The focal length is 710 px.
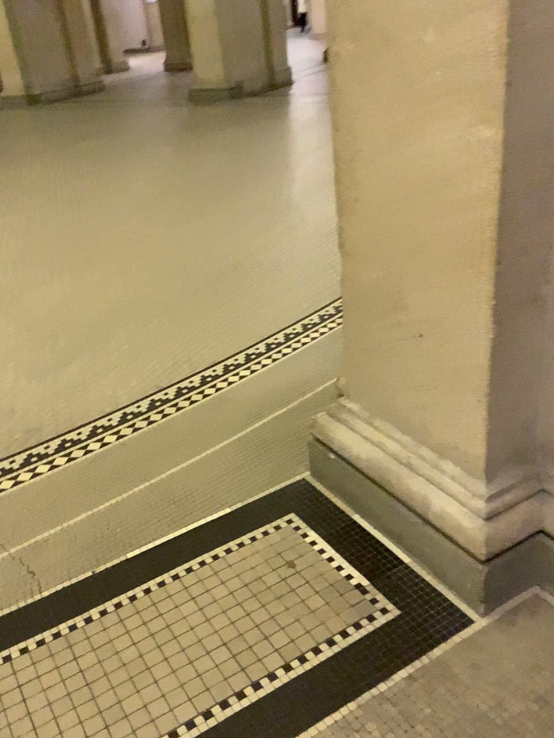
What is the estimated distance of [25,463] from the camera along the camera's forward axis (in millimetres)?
2447

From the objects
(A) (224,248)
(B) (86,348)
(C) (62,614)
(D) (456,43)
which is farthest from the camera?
(A) (224,248)

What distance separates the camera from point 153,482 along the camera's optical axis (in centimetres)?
228

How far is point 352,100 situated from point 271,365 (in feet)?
4.84

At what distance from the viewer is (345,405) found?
2115 millimetres

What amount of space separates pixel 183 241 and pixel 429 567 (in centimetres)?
330

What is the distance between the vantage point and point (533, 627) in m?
1.63

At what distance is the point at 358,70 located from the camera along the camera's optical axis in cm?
156

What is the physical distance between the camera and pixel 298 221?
15.8 ft

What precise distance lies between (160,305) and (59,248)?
149cm

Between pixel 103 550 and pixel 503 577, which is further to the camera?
pixel 103 550

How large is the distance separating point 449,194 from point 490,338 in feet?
1.03

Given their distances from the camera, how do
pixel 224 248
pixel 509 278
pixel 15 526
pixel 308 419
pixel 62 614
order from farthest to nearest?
1. pixel 224 248
2. pixel 308 419
3. pixel 15 526
4. pixel 62 614
5. pixel 509 278

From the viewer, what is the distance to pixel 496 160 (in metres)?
1.33

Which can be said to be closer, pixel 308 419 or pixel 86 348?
pixel 308 419

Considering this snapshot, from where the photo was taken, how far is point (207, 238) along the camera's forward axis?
469cm

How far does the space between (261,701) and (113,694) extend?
0.33 m

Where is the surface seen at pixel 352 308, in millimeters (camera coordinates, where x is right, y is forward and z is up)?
(200, 1896, 161)

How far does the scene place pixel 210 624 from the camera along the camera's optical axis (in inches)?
68.1

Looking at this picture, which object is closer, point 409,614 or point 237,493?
point 409,614

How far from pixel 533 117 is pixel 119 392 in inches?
77.9

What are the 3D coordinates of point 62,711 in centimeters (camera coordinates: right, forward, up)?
(-47, 155, -75)

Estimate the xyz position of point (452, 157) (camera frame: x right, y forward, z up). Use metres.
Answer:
(0.35, 1.42, 0.42)
